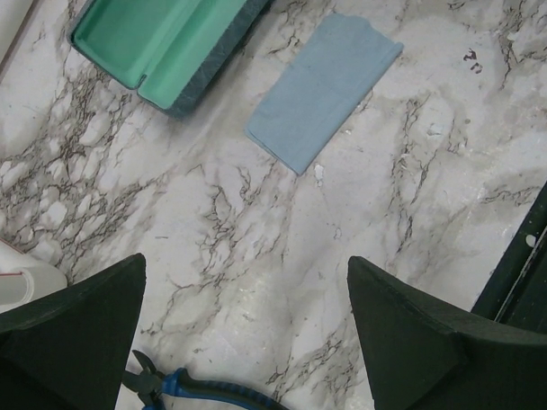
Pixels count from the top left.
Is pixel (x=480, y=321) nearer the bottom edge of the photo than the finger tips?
Yes.
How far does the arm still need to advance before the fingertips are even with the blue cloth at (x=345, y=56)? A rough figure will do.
Estimated 9 in.
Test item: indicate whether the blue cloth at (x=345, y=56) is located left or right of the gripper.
Right, no doubt.
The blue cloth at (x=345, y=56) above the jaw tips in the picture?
Yes.
